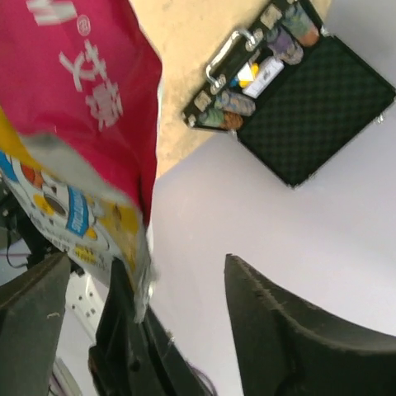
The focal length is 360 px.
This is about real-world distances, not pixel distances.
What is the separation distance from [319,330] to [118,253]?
0.212m

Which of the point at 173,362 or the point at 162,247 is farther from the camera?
the point at 162,247

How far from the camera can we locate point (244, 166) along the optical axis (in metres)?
0.919

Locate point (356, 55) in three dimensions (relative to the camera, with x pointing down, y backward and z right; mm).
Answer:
(-297, -771, 328)

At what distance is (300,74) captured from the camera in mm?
816

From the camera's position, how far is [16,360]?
0.286ft

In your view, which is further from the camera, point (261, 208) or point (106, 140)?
point (261, 208)

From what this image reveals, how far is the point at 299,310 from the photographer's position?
8.9 centimetres

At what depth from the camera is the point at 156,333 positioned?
26.8cm

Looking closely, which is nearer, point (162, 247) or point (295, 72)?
point (295, 72)

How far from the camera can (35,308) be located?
0.101 metres

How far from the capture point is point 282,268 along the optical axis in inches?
33.79

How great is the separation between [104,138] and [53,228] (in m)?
0.148

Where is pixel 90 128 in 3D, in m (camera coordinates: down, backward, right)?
(-0.037, -0.182, -0.056)

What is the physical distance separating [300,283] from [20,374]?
822mm

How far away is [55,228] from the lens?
0.973 feet

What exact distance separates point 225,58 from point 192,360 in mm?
663

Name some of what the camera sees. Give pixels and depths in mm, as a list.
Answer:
- bag (58,108): 175 mm
